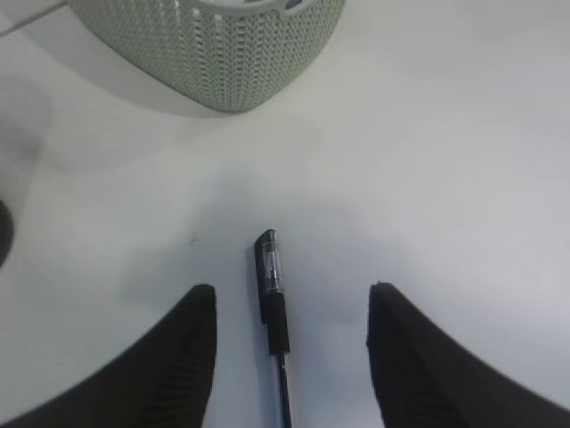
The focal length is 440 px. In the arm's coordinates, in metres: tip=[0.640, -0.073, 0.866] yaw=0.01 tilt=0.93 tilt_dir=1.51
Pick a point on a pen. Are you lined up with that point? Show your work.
Pen: at (274, 308)
Going straight down, the gripper lands at: (269, 382)
Gap right in the image ~ 0.001 m
Gap up in the image ~ 0.036 m
Image right, in the arm's axes = (cos(yaw), sin(yaw)) = (cos(0.01), sin(0.01)) = (1.000, 0.010)
Image up, in the arm's axes = (-sin(yaw), cos(yaw)) = (-0.010, 1.000)
Move = gap right * image right + gap up * image up = 0.001 * (1.000, 0.010) + 0.036 * (-0.010, 1.000) = (0.001, 0.036) m
Goal = tip + move = (0.640, -0.073) + (0.001, 0.036) = (0.641, -0.037) m
Distance to move = sqrt(0.001**2 + 0.036**2) = 0.036 m
Lined up (within 0.02 m)? 0.036 >= 0.02, so no
